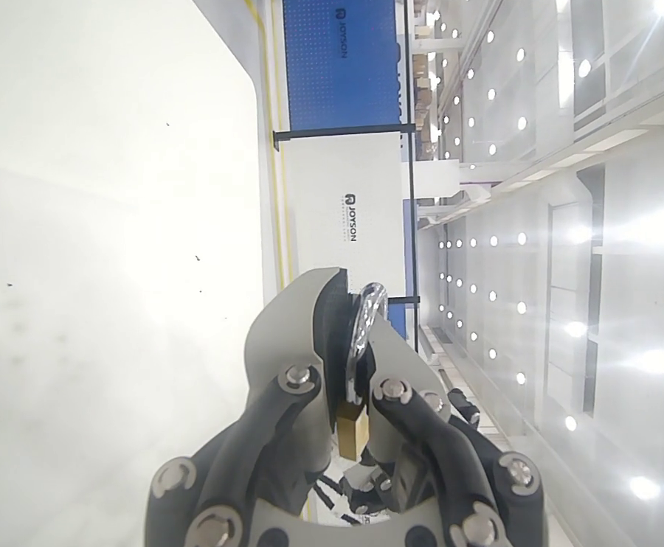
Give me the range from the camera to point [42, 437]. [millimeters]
Roughly 203 millimeters.
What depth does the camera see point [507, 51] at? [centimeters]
The depth is 583.0 centimeters.
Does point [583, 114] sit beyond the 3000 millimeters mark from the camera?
yep
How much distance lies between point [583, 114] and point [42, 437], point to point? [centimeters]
Approximately 576.8 centimeters.
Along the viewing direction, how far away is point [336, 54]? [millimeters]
I'd estimate 3007 millimeters.
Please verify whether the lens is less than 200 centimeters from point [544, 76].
nope
